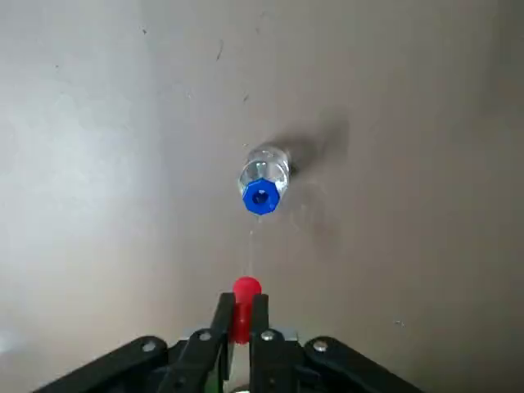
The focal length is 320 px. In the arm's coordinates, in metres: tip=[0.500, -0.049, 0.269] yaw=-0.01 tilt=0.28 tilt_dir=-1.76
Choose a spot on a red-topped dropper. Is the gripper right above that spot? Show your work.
Red-topped dropper: at (246, 286)
Spot straight below the gripper: (249, 285)
Offset right in the picture ≈ 0.000 m
Offset up in the picture ≈ 0.006 m
Picture right, in the arm's axes = (cos(yaw), sin(yaw)) = (cos(-0.01), sin(-0.01)) = (1.000, -0.010)
Picture up, in the arm's axes = (-sin(yaw), cos(yaw)) = (0.010, 1.000)
Move = offset right × picture right + offset up × picture up = 0.000 × (1.000, -0.010) + 0.006 × (0.010, 1.000) = (0.000, 0.006) m
New position = tip + move = (0.500, -0.049) + (0.000, 0.006) = (0.500, -0.043) m
Length of the move = √(0.000² + 0.006²) = 0.006 m
Lined up (within 0.02 m)? 0.006 < 0.02, so yes
